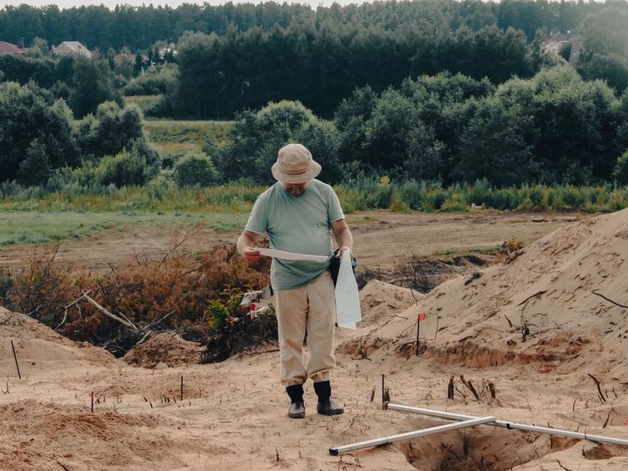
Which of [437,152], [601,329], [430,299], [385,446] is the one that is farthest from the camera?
[437,152]

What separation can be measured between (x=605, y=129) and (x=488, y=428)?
3156cm

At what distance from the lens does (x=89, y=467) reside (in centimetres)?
605

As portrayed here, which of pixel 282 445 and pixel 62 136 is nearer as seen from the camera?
pixel 282 445

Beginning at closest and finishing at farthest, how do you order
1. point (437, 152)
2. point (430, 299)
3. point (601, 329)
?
1. point (601, 329)
2. point (430, 299)
3. point (437, 152)

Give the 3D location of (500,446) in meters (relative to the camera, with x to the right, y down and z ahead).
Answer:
(1.11, 1.26, 6.90)

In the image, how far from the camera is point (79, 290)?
14.0 metres

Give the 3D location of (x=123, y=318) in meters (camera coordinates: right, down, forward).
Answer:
(-2.24, 0.98, 13.67)

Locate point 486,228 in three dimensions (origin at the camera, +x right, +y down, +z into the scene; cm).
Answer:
(366, -15, 2457)

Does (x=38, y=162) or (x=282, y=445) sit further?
(x=38, y=162)

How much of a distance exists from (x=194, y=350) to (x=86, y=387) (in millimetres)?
2847

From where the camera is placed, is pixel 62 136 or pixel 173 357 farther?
pixel 62 136

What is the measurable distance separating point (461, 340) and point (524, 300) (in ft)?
2.28

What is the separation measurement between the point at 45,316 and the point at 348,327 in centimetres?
711

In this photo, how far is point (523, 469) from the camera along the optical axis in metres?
6.03

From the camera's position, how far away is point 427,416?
7135 millimetres

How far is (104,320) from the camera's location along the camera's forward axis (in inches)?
532

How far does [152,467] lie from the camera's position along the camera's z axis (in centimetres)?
619

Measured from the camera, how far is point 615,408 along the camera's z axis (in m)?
7.44

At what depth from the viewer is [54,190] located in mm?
34117

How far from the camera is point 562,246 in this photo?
1059cm

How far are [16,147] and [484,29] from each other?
31.5 metres

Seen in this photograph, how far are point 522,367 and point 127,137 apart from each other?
122ft
